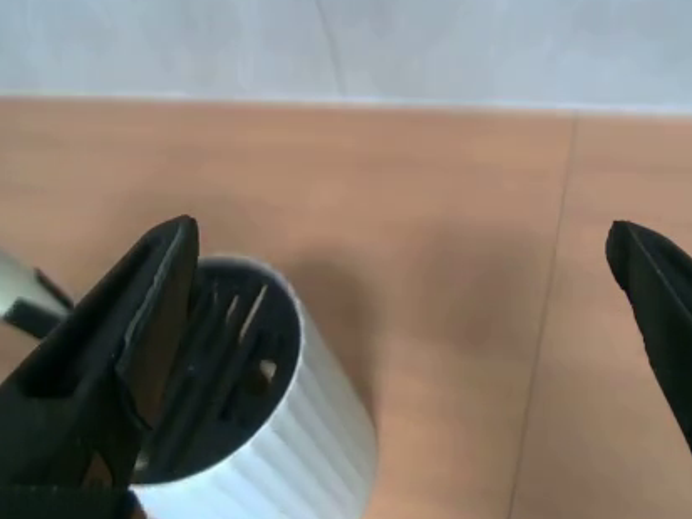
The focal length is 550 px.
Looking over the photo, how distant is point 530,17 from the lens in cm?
54.7

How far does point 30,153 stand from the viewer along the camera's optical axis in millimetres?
954

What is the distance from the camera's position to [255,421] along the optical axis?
11.65 inches

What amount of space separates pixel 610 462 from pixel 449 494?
0.122 meters

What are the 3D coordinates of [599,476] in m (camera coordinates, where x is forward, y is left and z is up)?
(0.398, -0.186, -0.160)

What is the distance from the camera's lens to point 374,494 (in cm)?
43.1

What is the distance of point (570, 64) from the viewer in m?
0.567

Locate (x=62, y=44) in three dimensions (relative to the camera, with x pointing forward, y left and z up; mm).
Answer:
(851, 436, 333)

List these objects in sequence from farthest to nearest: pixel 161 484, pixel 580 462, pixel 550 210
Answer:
1. pixel 550 210
2. pixel 580 462
3. pixel 161 484

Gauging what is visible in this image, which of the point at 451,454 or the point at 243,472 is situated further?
the point at 451,454

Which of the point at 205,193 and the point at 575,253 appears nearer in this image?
the point at 575,253

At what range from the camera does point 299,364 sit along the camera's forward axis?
1.008 feet

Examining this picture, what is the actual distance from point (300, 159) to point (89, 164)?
0.374 metres

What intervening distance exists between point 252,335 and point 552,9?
44.4 centimetres

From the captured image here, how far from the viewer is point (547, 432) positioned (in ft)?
1.405

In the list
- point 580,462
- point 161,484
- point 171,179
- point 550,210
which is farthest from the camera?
point 171,179

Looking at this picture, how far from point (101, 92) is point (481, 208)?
0.671m

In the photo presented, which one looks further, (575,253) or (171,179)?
(171,179)

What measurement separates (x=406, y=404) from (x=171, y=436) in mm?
232

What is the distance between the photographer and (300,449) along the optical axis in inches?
12.47

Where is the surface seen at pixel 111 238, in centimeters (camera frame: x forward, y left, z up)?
(73.9, 31.1, 2.8)

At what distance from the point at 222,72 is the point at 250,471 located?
62.6 cm

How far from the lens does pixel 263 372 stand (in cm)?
31.7
